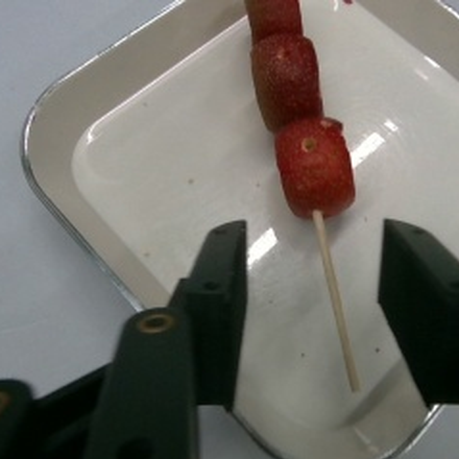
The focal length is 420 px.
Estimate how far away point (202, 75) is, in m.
0.156
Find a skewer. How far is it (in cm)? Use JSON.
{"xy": [317, 214], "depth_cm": 10.9}
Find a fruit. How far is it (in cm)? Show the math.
Position in the image: (314, 164)
Edge pixels: (304, 119), (326, 216)
Size in the image = √((326 − 304)² + (216 − 119)²) = 99 px
Physical size ≈ 2.9 cm
Depth = focal length × physical size ÷ size in the image = 420 × 2.9 ÷ 99 = 12.3 cm
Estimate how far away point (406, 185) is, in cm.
14.5
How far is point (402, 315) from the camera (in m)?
0.086
